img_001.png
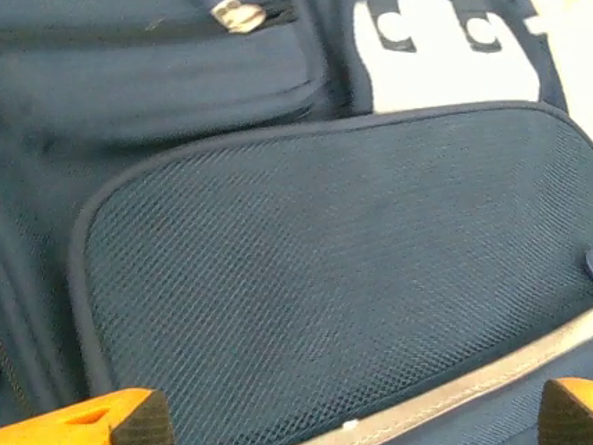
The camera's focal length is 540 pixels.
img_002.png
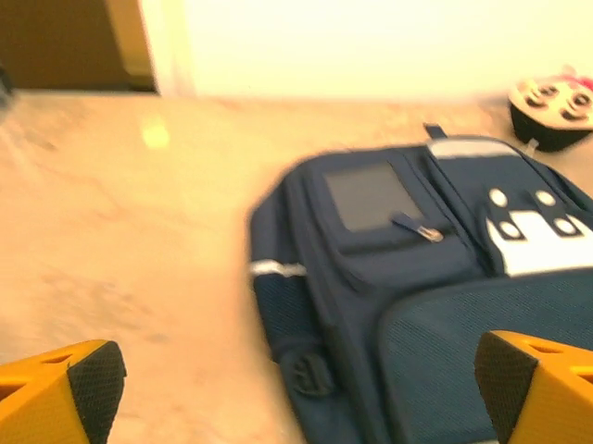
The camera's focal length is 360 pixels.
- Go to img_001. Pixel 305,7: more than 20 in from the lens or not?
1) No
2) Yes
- 1)
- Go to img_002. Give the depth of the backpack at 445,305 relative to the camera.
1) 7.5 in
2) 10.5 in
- 2)
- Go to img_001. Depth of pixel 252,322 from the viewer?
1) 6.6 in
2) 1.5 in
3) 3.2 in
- 1)
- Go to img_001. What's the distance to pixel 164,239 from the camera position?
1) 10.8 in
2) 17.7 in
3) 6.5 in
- 3)
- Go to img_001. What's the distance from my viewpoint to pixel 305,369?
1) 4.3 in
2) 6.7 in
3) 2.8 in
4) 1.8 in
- 2)
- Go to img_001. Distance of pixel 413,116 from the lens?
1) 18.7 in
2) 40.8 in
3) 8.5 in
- 3)
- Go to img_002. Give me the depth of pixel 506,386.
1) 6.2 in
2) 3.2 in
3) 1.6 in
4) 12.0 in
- 2)
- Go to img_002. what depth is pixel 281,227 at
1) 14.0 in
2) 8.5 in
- 1)
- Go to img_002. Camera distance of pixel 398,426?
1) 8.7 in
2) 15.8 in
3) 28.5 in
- 1)
